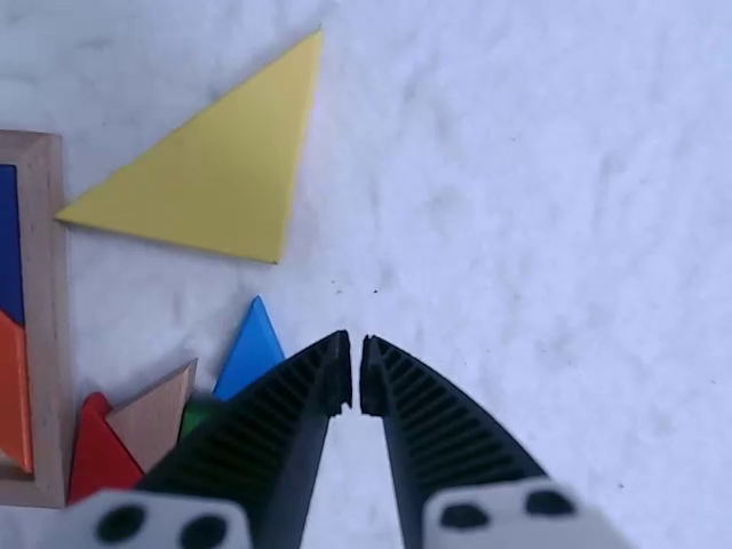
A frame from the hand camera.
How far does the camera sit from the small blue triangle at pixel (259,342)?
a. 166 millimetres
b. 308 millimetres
a. 166 millimetres
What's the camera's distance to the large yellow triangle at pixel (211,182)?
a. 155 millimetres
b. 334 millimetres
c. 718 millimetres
a. 155 millimetres
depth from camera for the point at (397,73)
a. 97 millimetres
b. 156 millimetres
b. 156 millimetres
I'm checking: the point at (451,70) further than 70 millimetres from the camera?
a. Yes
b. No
a. Yes
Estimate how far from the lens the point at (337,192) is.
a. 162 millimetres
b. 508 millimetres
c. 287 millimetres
a. 162 millimetres
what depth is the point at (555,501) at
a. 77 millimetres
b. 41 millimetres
a. 77 millimetres
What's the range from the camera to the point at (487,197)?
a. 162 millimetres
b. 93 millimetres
a. 162 millimetres
